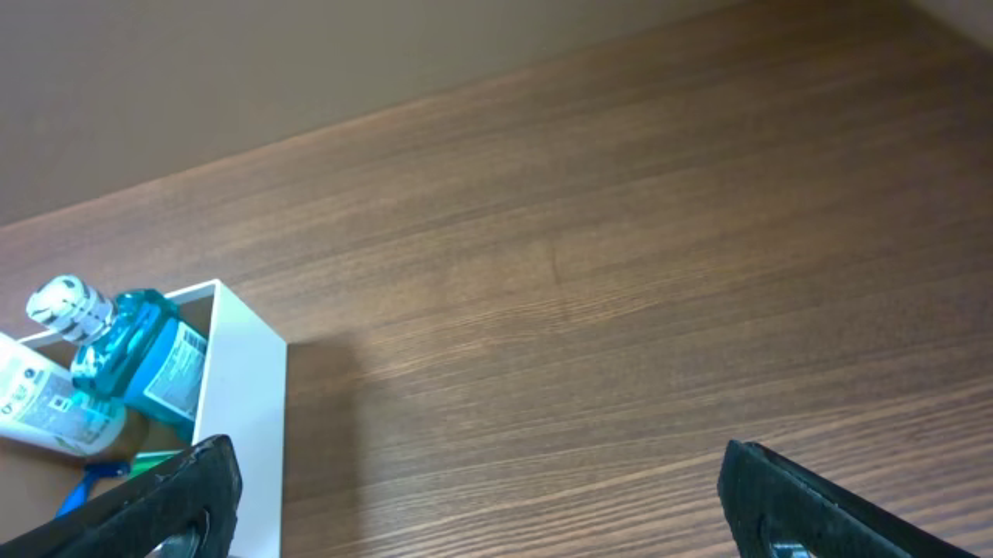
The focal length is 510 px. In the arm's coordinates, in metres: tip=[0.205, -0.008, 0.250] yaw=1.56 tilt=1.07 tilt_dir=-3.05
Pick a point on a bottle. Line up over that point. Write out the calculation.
Bottle: pixel (135, 366)
Where the gripper would land: below the image
Offset right in the image ≈ -0.266 m
Offset up in the image ≈ 0.115 m
Image right, in the arm's axes = (cos(yaw), sin(yaw)) = (cos(1.56), sin(1.56)) = (0.011, 1.000)
Image up, in the arm's axes = (-sin(yaw), cos(yaw)) = (-1.000, 0.011)
Move = offset right × image right + offset up × image up = -0.266 × (0.011, 1.000) + 0.115 × (-1.000, 0.011) = (-0.118, -0.265) m
Target = tip + move = (0.205, -0.008) + (-0.118, -0.265) = (0.087, -0.273) m
Distance to move = √((-0.118)² + (-0.265)²) = 0.290 m
Lined up before moving (within 0.02 m)? 0.290 ≥ 0.02, so no
